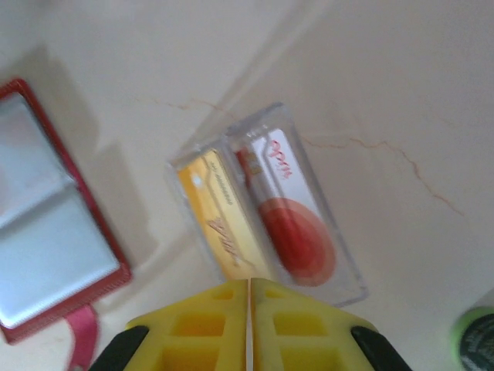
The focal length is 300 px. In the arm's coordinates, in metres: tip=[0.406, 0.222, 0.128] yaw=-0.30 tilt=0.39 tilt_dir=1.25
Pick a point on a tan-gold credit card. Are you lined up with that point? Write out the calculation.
Tan-gold credit card: at (220, 210)
Spot straight below the gripper: (248, 239)
Error right in the image ≈ -0.016 m
Error up in the image ≈ 0.014 m
Image right, in the arm's axes = (cos(yaw), sin(yaw)) = (cos(-0.30), sin(-0.30)) = (0.955, -0.296)
Image up, in the arm's axes = (-sin(yaw), cos(yaw)) = (0.296, 0.955)
Move = error right × image right + error up × image up = -0.016 × (0.955, -0.296) + 0.014 × (0.296, 0.955) = (-0.011, 0.018) m
New position = tip + move = (0.406, 0.222) + (-0.011, 0.018) = (0.395, 0.240) m
Length of the move = √((-0.011)² + 0.018²) = 0.021 m
Lined up (within 0.02 m)? 0.021 ≥ 0.02, so no
